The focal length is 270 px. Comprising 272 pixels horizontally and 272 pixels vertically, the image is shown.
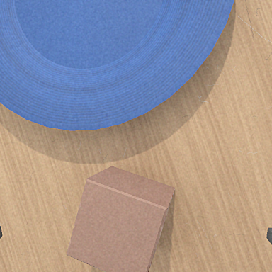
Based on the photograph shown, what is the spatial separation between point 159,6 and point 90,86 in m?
0.06

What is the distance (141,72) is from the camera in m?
0.16

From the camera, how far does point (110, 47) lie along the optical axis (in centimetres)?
17.1

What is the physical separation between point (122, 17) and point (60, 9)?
43 mm

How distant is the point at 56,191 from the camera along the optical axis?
0.623 feet

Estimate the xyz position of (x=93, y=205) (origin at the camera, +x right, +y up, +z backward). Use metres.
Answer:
(-0.021, -0.035, -0.137)

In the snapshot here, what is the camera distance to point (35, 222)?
0.640 ft

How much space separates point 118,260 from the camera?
0.446 ft

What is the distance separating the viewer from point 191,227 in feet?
0.56

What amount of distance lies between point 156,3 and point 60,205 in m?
0.14

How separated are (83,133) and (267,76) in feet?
0.39

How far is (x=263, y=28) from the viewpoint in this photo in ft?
0.51

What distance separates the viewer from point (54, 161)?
189 mm

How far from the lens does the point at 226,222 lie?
0.17m

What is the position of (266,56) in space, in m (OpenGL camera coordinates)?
(0.073, 0.044, -0.155)

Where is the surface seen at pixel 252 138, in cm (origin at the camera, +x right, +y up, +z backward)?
(6.7, -0.1, -15.9)
